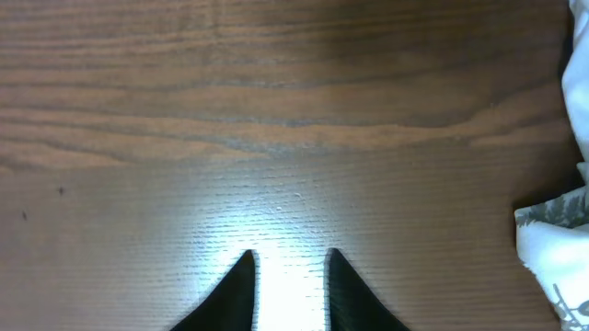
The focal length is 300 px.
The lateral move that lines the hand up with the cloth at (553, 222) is 16.9 cm right.
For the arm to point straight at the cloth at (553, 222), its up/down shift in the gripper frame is 4.3 cm down.
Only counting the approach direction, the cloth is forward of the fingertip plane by 8.8 cm.
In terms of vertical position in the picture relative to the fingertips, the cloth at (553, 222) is further up.
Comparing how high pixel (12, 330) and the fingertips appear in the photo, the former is lower.
